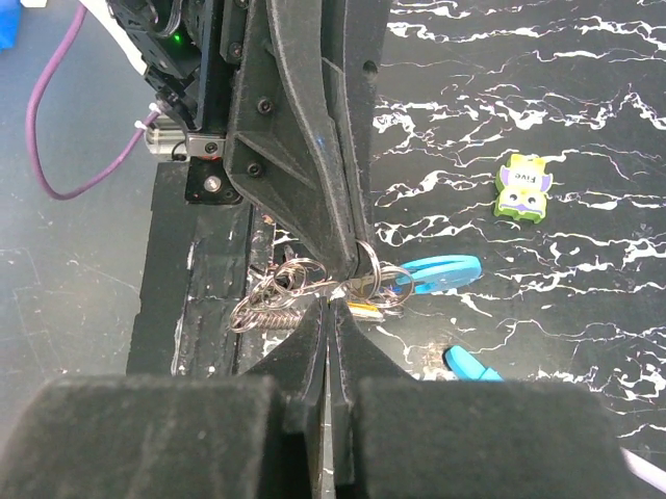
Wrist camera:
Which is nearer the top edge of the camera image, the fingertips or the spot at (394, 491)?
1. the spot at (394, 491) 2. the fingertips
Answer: 2.
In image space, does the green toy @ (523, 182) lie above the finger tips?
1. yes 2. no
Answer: 1.
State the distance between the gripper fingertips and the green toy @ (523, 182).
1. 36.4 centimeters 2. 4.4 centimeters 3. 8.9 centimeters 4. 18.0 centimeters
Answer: 1.
